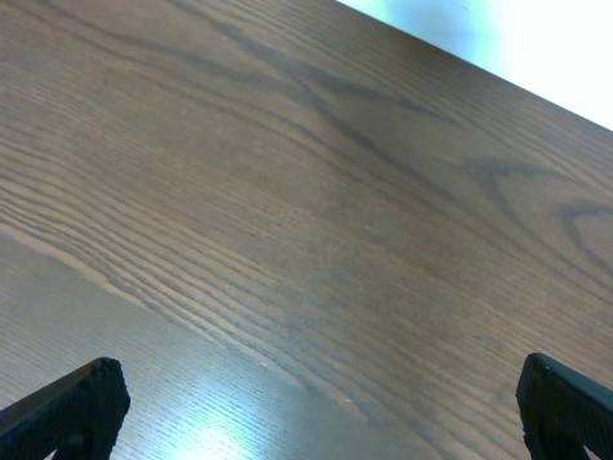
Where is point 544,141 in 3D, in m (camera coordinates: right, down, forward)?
(0.238, -0.089, 0.409)

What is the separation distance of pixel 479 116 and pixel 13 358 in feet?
1.61

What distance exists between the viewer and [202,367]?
14.53 inches

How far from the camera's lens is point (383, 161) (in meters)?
0.40

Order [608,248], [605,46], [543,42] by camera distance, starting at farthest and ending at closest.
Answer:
[608,248] > [543,42] > [605,46]

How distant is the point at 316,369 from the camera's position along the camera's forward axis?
37.0 centimetres

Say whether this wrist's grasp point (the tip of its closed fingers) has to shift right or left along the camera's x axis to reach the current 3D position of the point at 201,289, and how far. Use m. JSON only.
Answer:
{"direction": "left", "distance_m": 0.097}

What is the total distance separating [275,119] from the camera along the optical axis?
409 millimetres

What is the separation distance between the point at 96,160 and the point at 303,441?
323 millimetres

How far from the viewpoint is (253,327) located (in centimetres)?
37.5

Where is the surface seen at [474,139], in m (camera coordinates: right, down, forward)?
(0.167, -0.089, 0.408)

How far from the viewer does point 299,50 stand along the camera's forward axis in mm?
421

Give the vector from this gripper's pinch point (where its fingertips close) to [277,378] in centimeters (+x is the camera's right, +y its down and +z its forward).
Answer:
(-2.6, 9.8, 27.3)

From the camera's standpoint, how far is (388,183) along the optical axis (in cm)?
40.0

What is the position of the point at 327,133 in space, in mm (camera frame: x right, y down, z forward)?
(21, -94, 407)

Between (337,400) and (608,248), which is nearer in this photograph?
(337,400)

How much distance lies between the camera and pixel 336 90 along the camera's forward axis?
1.361 ft

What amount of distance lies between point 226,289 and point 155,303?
0.216ft

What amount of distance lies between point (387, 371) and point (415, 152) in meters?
0.21

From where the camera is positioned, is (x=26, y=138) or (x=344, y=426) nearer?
(x=344, y=426)

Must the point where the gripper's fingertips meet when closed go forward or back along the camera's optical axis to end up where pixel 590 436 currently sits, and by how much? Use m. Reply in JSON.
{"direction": "back", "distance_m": 0.025}

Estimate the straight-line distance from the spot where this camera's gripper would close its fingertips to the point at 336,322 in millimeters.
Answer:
288

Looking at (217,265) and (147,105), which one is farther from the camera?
(147,105)

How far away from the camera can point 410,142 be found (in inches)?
16.01

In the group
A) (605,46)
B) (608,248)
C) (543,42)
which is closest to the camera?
(605,46)

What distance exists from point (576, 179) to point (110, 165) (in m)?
0.46

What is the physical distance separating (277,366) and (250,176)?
177 mm
